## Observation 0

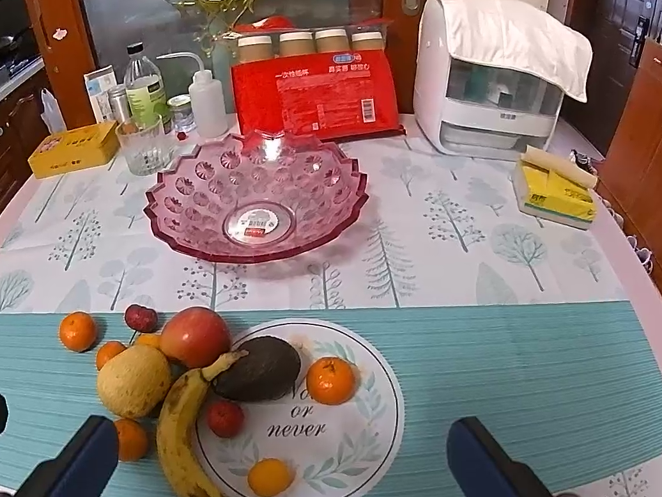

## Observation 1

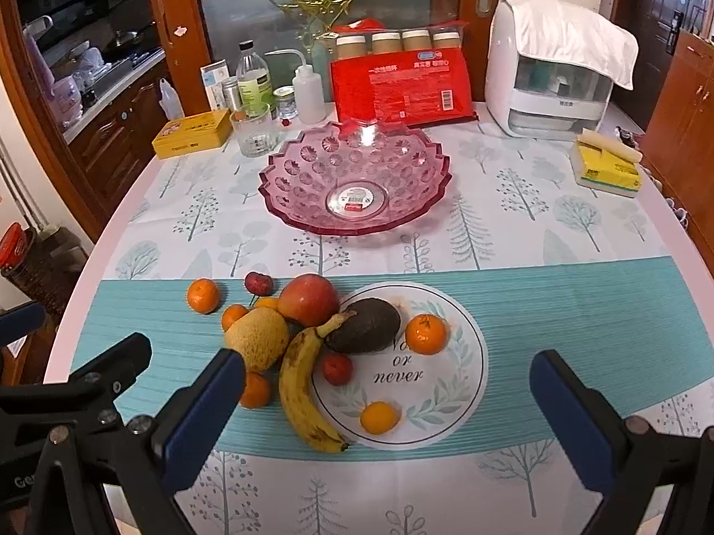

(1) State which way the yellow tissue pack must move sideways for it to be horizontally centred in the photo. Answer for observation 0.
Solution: right
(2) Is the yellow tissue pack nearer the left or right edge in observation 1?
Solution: right
